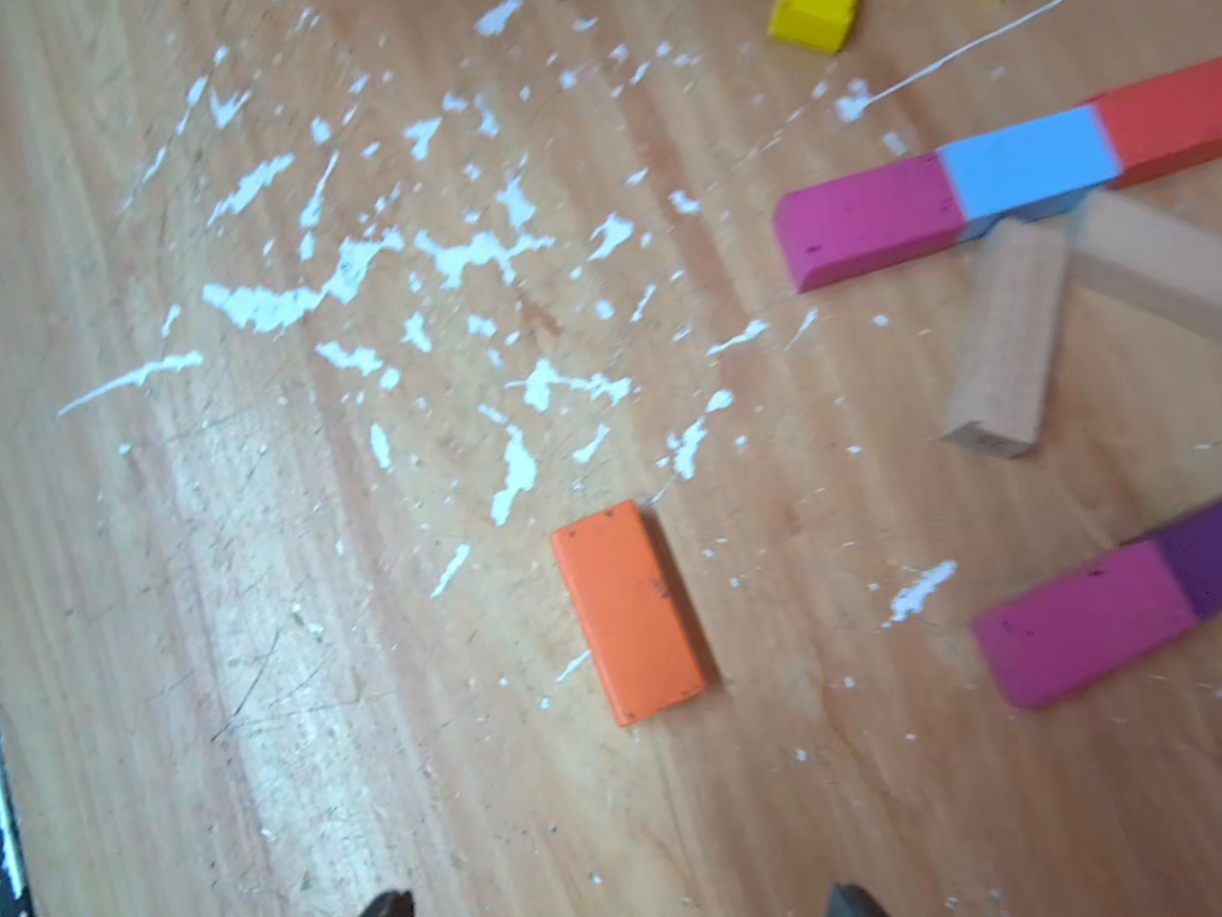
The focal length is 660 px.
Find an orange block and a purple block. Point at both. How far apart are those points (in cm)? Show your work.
Orange block: pixel (651, 674), depth ≈ 20.5 cm
Purple block: pixel (1083, 625), depth ≈ 21.0 cm
Gap in the image plane ≈ 13.9 cm
Depth gap = 21.0 - 20.5 = 0.5 cm
Distance = sqrt(gap in the image plane^2 + depth gap^2) = sqrt(13.9^2 + 0.5^2) = 13.9 cm
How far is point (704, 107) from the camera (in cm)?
25.3
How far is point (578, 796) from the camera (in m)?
0.212
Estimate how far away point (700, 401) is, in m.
0.235
